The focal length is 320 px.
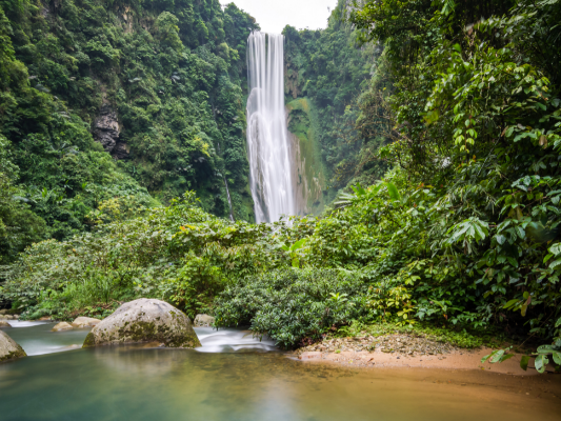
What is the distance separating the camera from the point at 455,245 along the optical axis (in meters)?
3.68

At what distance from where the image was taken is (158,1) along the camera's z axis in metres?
31.1

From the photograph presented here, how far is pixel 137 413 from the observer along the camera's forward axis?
2.98 metres

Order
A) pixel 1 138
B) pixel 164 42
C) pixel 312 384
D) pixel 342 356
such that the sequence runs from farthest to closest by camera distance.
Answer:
pixel 164 42 → pixel 1 138 → pixel 342 356 → pixel 312 384

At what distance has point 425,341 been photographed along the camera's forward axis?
4.16 metres

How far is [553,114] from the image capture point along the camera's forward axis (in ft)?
9.92

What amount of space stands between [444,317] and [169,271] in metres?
6.00

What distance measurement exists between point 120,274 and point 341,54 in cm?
3864

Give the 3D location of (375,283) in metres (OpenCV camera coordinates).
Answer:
(1.50, 1.16, 5.13)

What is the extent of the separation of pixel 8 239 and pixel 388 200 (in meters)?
13.3

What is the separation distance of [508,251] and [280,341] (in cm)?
311

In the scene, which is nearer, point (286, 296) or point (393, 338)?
point (393, 338)

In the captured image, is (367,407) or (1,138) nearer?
(367,407)

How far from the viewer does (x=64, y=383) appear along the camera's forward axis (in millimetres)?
3665

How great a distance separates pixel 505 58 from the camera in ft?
11.6

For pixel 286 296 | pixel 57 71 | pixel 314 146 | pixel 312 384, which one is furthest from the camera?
pixel 314 146

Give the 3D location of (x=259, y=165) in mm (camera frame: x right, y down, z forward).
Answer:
(-2379, -4982, 35733)

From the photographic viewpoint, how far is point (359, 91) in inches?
1432

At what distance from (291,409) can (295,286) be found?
2397 mm

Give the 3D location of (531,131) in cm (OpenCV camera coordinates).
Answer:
(235, -75, 307)

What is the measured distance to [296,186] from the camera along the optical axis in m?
37.3

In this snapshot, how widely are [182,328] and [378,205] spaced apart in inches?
176

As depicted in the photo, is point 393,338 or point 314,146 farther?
point 314,146
